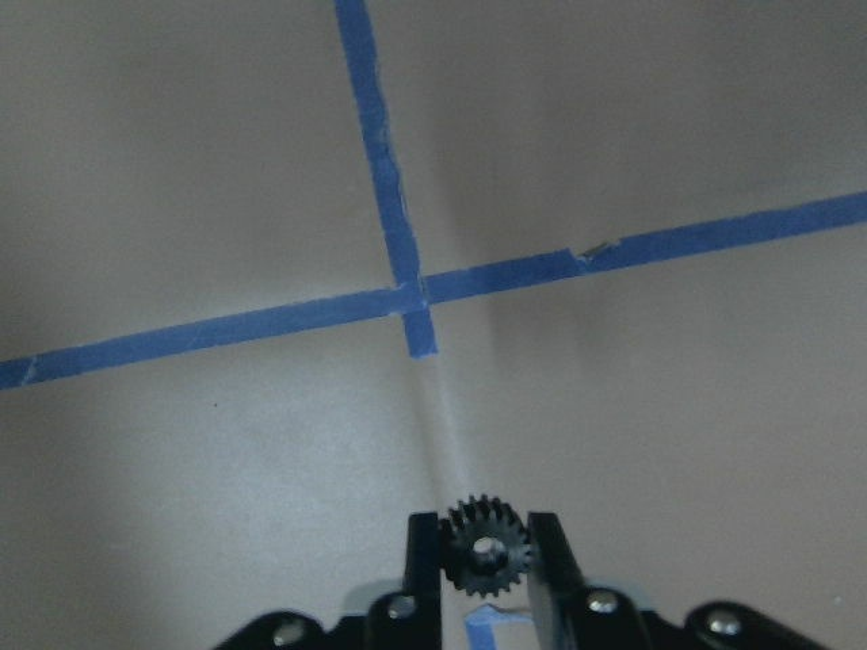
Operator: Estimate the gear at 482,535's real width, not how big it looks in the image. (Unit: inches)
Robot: 0.8 inches.
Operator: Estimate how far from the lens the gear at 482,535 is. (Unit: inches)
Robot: 5.5 inches.
